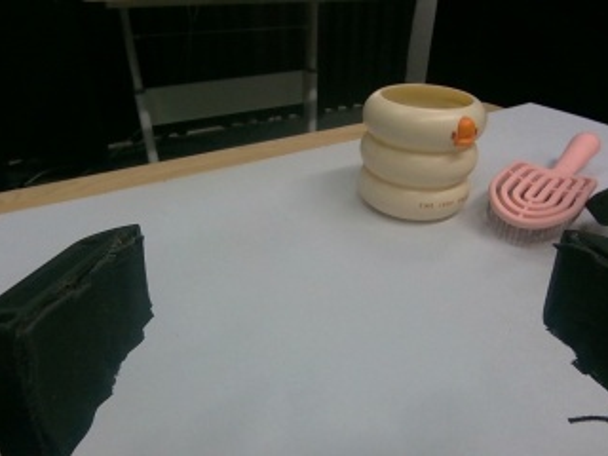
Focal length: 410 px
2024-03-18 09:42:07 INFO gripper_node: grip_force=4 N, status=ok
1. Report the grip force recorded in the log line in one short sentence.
The recorded grip force is 4 N.
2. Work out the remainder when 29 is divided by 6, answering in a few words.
The remainder is 5
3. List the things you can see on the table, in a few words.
Cream ringed cup, pink hairbrush
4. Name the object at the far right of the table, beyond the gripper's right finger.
A pink hairbrush
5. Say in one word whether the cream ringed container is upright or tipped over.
Upright
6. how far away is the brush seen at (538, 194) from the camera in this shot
35.2 cm
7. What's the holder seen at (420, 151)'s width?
9.8 cm
